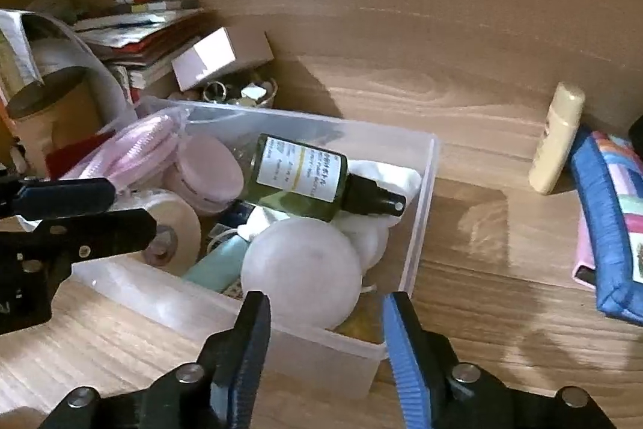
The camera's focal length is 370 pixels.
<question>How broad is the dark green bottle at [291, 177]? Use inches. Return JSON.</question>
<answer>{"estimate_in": 1.4}</answer>
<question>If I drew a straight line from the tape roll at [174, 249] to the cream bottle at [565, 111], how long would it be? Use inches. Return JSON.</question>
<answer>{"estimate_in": 12.1}</answer>
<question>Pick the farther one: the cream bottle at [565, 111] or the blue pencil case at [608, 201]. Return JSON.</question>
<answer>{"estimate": "cream bottle"}</answer>
